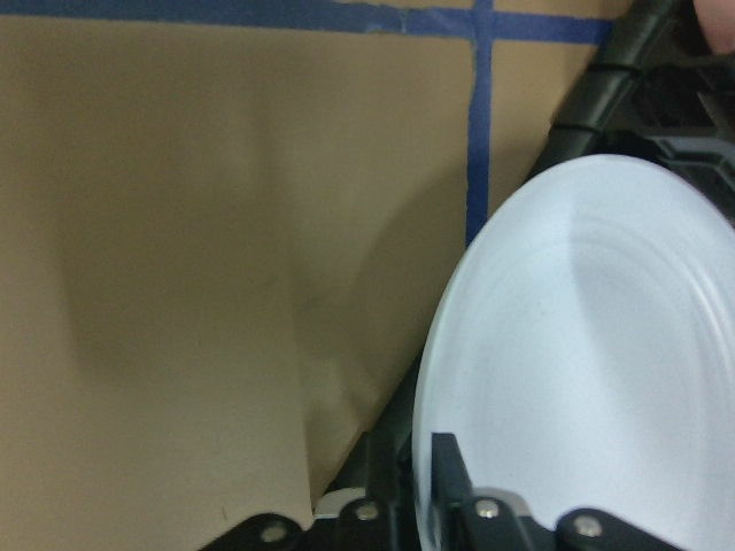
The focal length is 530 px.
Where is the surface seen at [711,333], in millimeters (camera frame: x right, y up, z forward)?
(140, -23, 218)

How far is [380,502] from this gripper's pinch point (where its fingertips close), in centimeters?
4.4

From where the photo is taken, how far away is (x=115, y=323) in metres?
0.173

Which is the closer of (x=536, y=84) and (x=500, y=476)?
(x=500, y=476)

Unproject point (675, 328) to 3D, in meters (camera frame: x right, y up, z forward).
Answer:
(0.124, -0.021, 0.216)

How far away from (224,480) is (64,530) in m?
0.054

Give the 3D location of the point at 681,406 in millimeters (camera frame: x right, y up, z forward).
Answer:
(129, -54, 220)

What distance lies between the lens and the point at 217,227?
17.7 cm

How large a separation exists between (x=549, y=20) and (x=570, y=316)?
11.3 cm

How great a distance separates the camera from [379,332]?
205 mm

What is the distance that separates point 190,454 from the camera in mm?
190

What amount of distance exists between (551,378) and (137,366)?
145 millimetres

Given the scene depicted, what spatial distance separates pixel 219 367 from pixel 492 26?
15.8cm

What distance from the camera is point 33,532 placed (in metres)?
0.177

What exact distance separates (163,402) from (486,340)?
0.367ft

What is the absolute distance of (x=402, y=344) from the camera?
20.9 centimetres

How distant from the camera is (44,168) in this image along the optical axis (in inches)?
6.20

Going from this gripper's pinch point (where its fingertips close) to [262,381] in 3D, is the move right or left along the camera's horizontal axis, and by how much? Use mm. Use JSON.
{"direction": "left", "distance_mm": 52}

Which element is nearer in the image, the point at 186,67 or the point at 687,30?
the point at 186,67

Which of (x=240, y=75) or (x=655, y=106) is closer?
(x=240, y=75)

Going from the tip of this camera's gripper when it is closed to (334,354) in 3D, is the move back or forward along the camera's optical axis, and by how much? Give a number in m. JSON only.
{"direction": "forward", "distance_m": 0.040}

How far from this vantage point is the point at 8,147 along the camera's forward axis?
0.503 ft

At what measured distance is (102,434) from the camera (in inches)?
7.02

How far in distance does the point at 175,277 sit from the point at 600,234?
0.150 metres

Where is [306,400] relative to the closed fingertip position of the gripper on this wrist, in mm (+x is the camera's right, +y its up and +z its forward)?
(-37, 11, 40)
